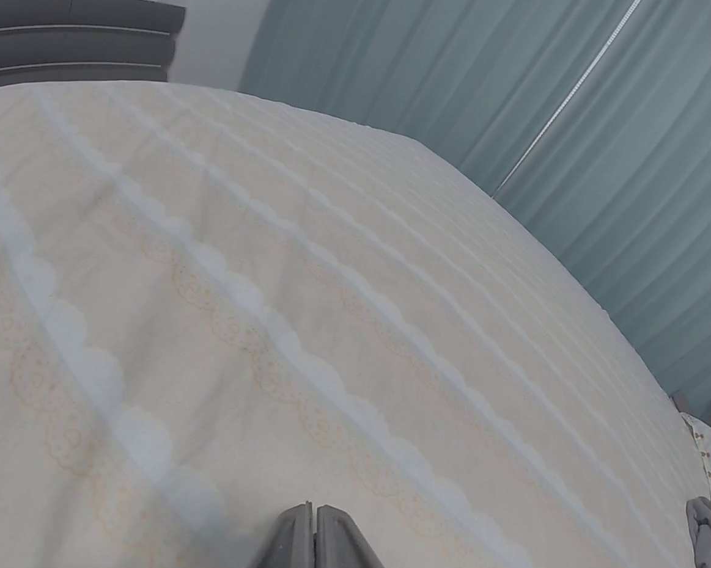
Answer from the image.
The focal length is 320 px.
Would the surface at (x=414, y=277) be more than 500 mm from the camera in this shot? no
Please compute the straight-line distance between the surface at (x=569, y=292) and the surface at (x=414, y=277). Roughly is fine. 640 mm
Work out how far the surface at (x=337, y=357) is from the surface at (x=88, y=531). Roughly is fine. 124 mm
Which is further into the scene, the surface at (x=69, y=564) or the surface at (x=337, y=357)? the surface at (x=337, y=357)
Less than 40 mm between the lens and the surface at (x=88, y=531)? no
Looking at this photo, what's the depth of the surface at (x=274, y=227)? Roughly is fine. 209 mm
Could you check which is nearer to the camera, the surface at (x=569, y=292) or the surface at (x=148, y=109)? the surface at (x=148, y=109)
